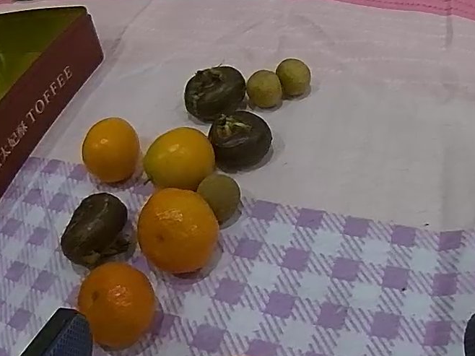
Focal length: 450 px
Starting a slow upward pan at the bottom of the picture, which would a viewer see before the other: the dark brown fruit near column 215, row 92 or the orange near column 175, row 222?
the orange

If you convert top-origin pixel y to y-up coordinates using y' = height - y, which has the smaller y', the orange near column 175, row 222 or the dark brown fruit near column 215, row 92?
the orange

